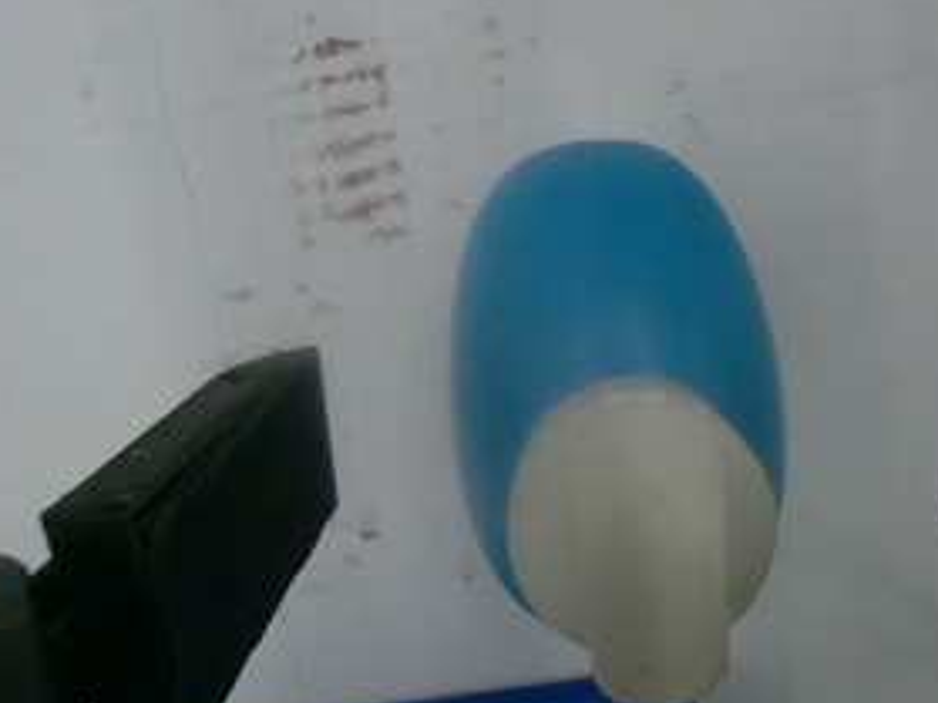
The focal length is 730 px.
Would shoving the white cap at pixel <643, 516> leftward bring it closer to the middle of the picture?
Answer:
Yes.
In a vertically flipped version of this photo, is the bottle at pixel <616, 418> on the right or left?
Answer:
Right.
If you stood where the camera is, facing the same way, which way, left or right, would you turn your head to look straight at the bottle at pixel <616, 418>?
Answer:
Right.
